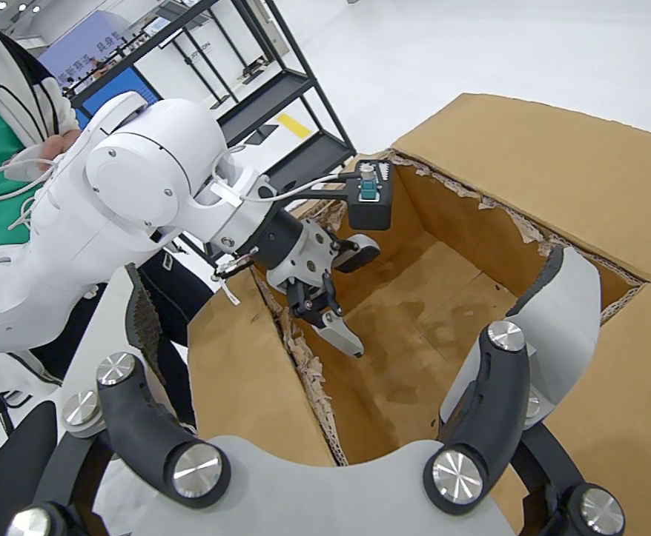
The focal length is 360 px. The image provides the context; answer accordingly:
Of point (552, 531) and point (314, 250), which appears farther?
point (314, 250)

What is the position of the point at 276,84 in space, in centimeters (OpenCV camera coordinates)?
(-20.4, -73.4, 139.1)

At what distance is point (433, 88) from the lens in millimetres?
2079

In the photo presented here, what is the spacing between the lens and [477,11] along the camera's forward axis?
241.0 cm

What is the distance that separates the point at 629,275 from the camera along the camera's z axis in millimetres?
217

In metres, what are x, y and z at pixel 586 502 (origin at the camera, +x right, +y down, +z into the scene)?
(0.051, 0.047, 0.068)

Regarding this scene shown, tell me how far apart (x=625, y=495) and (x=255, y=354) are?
0.281m

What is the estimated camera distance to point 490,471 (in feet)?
0.215

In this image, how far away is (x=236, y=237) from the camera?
0.312m

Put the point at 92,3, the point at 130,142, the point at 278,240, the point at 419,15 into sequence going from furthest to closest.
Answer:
the point at 92,3, the point at 419,15, the point at 278,240, the point at 130,142

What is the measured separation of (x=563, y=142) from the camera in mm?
298

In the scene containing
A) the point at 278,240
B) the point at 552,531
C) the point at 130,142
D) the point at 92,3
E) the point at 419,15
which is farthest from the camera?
the point at 92,3

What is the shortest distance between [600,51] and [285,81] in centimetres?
155.7

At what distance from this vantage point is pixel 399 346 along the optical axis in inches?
17.79

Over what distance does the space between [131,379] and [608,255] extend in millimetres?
279

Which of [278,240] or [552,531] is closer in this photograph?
[552,531]

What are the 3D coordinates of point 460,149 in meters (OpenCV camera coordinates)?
(0.142, -0.125, 0.363)

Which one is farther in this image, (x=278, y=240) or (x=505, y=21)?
(x=505, y=21)

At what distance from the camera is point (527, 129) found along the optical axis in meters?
0.327

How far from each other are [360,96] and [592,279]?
2.728 m

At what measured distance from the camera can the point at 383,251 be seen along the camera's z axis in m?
0.510

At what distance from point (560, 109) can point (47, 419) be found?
4.469ft

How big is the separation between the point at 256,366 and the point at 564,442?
0.242 metres
